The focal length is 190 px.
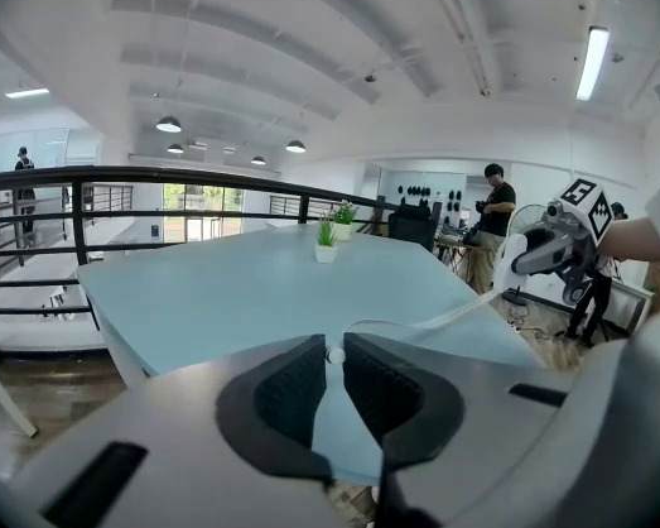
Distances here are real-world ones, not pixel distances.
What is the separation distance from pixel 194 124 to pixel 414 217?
633.8 centimetres

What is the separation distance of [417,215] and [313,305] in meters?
1.978

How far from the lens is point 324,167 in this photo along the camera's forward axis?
5.229 meters

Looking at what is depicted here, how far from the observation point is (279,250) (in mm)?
551

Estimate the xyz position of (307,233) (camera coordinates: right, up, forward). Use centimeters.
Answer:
(-10.9, 14.7, 89.9)

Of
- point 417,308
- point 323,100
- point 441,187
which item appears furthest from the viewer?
point 441,187

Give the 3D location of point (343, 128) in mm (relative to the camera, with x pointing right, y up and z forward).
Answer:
(377, 3712, 4457)

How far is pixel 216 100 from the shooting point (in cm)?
334.4

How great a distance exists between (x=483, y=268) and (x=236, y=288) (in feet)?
8.143

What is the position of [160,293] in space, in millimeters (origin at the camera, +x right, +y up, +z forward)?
(-253, -51, 234)

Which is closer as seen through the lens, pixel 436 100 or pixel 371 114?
pixel 436 100

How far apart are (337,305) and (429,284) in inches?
11.16

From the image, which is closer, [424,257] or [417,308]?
[417,308]

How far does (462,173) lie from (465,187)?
15.32 inches

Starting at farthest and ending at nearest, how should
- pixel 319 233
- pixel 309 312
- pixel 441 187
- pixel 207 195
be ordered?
pixel 207 195, pixel 441 187, pixel 319 233, pixel 309 312

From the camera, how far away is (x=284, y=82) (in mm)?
3143

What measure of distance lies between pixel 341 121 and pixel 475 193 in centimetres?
407.5

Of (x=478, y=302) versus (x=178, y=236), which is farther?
(x=178, y=236)

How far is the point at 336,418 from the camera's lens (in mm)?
132

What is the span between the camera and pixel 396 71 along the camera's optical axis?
2328mm

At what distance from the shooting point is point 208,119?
156.75 inches

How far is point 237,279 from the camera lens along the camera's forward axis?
1.092ft

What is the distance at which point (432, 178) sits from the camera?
4621 mm
